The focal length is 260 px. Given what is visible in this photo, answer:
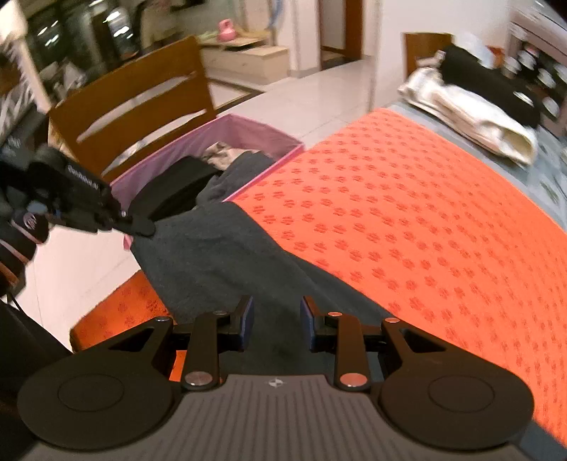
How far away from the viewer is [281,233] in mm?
263

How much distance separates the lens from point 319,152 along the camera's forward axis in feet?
1.088

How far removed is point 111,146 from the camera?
52.4 cm

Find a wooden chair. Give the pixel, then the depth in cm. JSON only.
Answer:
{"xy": [142, 103], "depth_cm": 53.1}

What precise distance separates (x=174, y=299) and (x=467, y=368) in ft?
0.690

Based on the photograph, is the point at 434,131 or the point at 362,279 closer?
the point at 362,279

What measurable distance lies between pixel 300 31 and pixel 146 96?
2.229m

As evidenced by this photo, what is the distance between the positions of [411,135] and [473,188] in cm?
12.9

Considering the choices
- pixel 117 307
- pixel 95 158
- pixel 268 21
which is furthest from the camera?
pixel 268 21

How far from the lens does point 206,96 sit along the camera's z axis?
61.5 cm

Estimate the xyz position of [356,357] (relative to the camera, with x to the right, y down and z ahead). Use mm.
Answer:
(22, 33, 65)

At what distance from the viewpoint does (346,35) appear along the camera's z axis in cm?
261.3

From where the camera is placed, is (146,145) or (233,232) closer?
(233,232)

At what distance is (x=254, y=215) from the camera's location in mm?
279

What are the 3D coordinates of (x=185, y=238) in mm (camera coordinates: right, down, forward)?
(-88, 0, 241)

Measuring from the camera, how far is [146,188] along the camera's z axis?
22.52 inches

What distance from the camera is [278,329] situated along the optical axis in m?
0.189

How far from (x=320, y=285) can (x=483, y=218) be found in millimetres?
231
